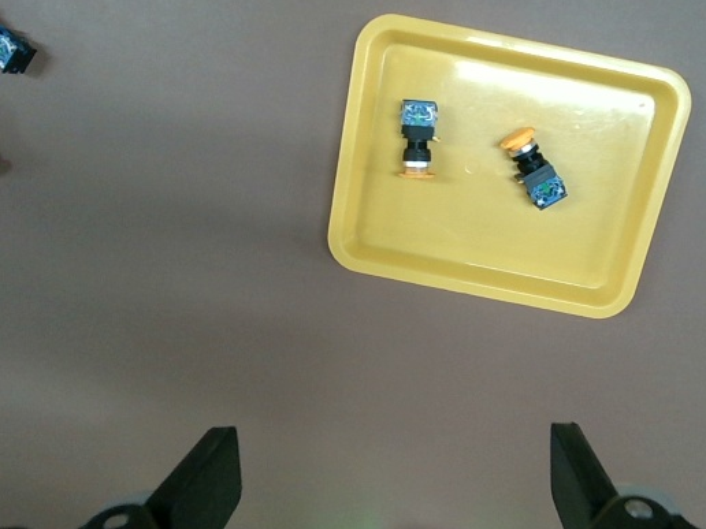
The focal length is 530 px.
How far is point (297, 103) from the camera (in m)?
0.559
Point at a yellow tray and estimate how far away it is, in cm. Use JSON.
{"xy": [464, 230], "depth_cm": 58.2}
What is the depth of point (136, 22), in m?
0.549
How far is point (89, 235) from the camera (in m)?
0.609
